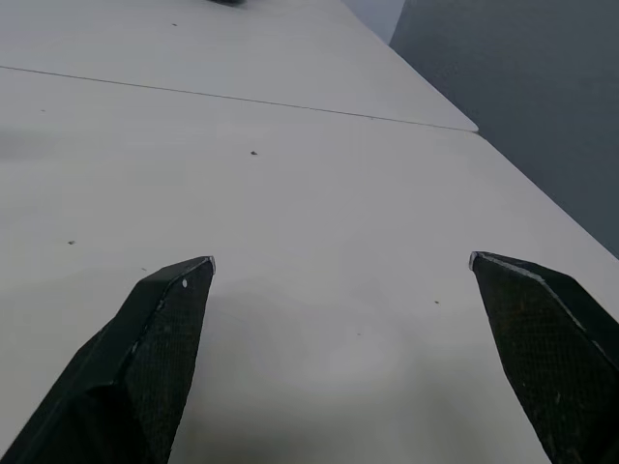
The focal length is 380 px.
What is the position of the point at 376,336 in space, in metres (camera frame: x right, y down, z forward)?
(0.025, 0.037, 0.133)

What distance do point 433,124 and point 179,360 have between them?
30.4cm

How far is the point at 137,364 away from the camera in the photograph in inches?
2.38

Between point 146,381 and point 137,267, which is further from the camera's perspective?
point 137,267

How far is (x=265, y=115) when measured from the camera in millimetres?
243

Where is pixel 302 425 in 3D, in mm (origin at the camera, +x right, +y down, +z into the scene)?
(-1, 54, 104)

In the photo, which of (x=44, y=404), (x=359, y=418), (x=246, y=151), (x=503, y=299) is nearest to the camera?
(x=44, y=404)

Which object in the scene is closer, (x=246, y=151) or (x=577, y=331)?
(x=577, y=331)

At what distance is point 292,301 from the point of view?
0.441ft

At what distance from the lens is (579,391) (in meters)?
0.06

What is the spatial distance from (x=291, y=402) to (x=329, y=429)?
0.042ft

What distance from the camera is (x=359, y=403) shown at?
114 millimetres

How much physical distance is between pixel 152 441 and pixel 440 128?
12.48 inches

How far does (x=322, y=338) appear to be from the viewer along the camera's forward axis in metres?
0.13

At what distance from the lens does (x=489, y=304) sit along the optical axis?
0.09 metres

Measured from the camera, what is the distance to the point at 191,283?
0.282 feet

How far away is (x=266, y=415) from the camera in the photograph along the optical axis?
0.10m

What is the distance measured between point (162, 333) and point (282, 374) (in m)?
0.05

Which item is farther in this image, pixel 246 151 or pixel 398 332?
pixel 246 151

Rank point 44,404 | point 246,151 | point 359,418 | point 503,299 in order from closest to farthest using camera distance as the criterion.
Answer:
point 44,404 → point 503,299 → point 359,418 → point 246,151

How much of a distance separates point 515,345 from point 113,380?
0.08 metres

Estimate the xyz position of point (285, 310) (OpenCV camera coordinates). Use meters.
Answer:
(-0.007, 0.027, 0.131)
